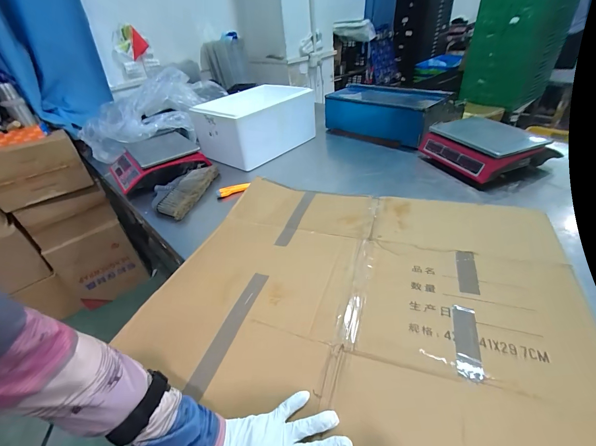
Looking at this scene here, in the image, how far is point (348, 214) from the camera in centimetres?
79.4

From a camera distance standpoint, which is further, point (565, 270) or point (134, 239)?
point (134, 239)

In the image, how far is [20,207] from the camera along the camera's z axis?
1.192 meters

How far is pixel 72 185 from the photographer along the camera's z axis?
1.271 m

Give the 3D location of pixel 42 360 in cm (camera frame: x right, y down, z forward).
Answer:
(-23.9, 12.8, 26.9)

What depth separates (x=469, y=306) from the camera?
534 millimetres

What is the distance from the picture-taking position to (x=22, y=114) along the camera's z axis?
1172 mm

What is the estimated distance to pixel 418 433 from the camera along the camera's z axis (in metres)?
0.405

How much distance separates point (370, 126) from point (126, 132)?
1051 millimetres

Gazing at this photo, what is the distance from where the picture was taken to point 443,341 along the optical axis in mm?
486

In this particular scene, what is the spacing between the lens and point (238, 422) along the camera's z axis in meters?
0.395

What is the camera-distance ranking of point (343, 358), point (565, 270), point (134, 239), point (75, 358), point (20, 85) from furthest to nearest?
point (134, 239)
point (20, 85)
point (565, 270)
point (343, 358)
point (75, 358)

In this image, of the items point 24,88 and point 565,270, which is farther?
point 24,88

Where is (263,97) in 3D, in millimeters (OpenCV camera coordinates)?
(-161, -588, 1350)

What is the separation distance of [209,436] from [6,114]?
1.496 meters

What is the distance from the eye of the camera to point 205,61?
1818mm

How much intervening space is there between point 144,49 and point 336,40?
1358mm

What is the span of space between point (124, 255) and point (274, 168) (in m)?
1.000

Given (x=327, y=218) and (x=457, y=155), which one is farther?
(x=457, y=155)

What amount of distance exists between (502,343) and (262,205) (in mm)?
632

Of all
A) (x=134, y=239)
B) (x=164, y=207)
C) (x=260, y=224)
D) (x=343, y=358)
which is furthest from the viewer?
(x=134, y=239)

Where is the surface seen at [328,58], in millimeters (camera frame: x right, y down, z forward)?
(223, -1211, 2109)

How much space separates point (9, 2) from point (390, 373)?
1.961 metres
